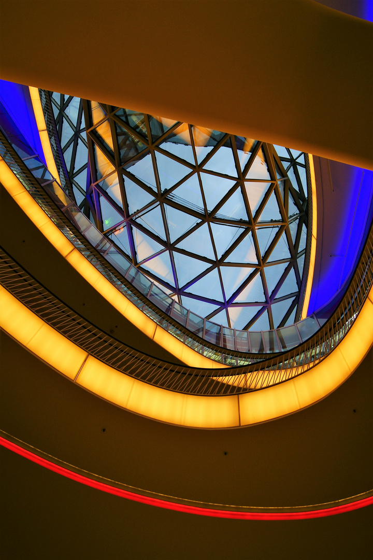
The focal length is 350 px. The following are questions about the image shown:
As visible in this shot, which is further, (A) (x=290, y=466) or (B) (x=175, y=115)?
(A) (x=290, y=466)

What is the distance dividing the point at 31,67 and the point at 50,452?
730 cm

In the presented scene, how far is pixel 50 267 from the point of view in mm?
11852

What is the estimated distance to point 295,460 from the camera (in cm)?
788

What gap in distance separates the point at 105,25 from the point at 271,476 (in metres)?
9.06

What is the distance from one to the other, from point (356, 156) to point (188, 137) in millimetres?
17864

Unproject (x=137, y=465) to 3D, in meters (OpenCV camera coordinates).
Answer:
(-1.12, 4.26, 8.00)

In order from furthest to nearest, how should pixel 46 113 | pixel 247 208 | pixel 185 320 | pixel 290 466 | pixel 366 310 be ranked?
pixel 247 208 → pixel 46 113 → pixel 185 320 → pixel 290 466 → pixel 366 310

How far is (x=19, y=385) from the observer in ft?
24.7

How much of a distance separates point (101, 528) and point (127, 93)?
341 inches

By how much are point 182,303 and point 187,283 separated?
2.08 meters

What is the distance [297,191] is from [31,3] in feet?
71.5

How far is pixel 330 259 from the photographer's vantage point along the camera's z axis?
16.8 meters

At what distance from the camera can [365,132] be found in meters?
4.89

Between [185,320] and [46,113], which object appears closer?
[185,320]

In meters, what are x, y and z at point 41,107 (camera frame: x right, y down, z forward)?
(-7.40, -8.83, 17.80)

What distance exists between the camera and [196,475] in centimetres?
807

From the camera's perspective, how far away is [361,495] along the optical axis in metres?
6.36

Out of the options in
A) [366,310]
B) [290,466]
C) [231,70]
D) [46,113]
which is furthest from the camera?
[46,113]

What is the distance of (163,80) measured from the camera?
4945 mm

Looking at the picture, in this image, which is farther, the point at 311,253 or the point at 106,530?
the point at 311,253

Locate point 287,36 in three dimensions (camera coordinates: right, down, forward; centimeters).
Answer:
(139, -335, 480)

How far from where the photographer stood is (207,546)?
25.8 ft
